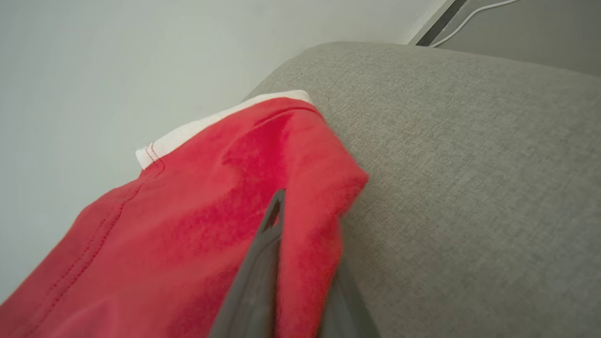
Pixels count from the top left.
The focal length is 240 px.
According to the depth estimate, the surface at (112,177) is 0.36 m from the camera.
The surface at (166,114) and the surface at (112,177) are 0.13 m apart.
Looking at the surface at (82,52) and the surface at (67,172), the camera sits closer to the surface at (82,52).
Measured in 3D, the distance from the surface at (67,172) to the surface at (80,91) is 0.12 m.
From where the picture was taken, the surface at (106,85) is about 0.31 m away.
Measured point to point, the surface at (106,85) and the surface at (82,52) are 0.04 m apart.
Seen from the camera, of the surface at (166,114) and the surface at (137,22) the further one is the surface at (166,114).
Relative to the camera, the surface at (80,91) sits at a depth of 0.30 m.
